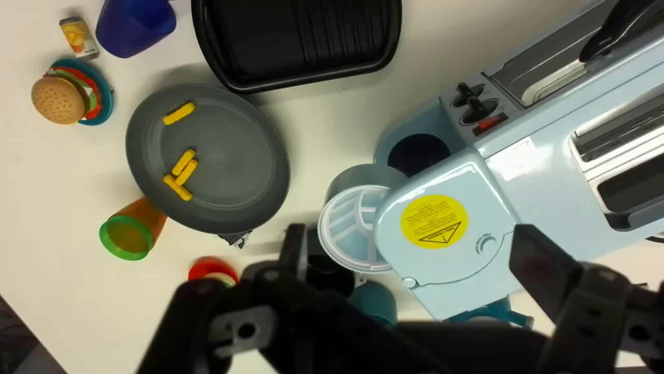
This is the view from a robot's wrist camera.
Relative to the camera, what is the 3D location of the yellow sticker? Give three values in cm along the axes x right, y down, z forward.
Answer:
[10.0, 2.9, 37.5]
